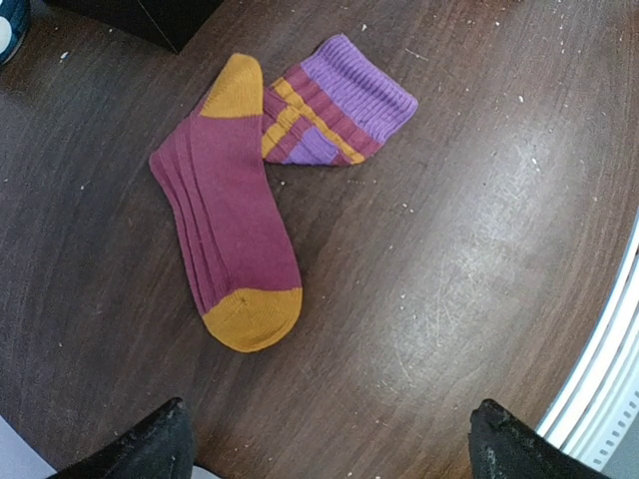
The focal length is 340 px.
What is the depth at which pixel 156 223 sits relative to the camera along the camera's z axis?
0.21 metres

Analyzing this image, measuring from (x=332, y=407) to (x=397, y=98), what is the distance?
0.21 m

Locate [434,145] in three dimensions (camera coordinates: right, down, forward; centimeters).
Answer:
(7.2, -7.1, 21.3)

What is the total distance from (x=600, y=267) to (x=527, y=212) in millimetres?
91

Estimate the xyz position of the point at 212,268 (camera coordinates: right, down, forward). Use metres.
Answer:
(-0.072, 0.012, 0.200)

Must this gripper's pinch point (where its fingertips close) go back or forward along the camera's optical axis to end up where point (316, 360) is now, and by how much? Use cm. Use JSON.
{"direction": "forward", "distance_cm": 11.9}

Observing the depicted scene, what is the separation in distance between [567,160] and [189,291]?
0.983 ft

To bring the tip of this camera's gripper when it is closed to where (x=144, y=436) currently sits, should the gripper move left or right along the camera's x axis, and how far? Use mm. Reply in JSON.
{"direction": "left", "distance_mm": 48}

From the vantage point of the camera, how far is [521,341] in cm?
21.4

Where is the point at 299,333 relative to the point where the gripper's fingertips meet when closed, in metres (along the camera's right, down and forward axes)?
(-0.020, 0.001, 0.119)

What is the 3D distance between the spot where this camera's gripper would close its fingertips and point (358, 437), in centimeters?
14.6

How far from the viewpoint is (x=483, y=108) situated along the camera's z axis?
21.3 cm

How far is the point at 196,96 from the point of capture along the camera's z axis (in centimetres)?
21.1

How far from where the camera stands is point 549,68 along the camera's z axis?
21.3 cm

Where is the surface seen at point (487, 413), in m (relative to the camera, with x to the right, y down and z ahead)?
(0.048, 0.049, 0.085)

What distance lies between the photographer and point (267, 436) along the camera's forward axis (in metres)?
0.21

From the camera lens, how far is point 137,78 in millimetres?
210

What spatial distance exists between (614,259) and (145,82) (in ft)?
1.34

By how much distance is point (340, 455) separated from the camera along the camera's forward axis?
0.699 feet

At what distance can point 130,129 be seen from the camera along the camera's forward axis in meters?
0.21

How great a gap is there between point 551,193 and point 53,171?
39.7 centimetres

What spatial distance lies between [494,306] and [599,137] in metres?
0.18
